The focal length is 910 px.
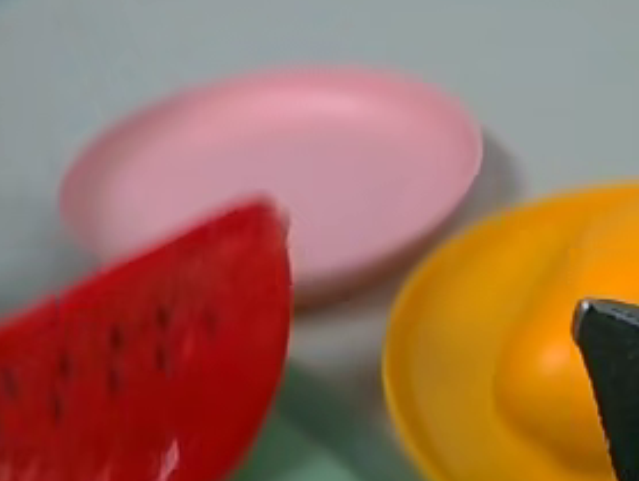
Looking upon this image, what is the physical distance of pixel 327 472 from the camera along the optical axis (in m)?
0.274

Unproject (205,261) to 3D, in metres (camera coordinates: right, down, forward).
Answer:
(-0.034, 0.006, 0.267)

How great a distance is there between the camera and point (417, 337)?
30.5 cm

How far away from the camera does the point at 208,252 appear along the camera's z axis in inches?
10.55

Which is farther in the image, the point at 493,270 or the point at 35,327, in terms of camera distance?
the point at 493,270

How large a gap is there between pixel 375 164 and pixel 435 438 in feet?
0.584

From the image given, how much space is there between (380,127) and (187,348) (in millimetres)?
223

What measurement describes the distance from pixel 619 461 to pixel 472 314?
0.221m

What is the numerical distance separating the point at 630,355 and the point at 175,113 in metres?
0.417

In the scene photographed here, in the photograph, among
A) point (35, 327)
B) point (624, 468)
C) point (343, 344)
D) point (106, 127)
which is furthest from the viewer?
point (106, 127)

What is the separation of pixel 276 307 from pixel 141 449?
5.9 cm

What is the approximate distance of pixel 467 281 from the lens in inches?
12.97

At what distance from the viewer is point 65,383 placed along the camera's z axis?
24.7 centimetres

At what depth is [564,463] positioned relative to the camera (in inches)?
10.39

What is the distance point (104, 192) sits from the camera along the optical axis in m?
0.431

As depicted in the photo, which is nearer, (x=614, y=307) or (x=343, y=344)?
(x=614, y=307)

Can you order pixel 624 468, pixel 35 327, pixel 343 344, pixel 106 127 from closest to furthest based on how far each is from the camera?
pixel 624 468, pixel 35 327, pixel 343 344, pixel 106 127

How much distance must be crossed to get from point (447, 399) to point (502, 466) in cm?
2.9

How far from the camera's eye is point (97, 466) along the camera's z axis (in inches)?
9.89

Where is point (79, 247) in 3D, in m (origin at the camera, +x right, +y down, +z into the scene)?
(-0.109, 0.003, 0.403)

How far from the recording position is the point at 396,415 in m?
0.262

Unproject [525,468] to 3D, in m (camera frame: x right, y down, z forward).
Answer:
(0.058, 0.065, 0.265)

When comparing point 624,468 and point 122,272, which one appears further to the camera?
point 122,272
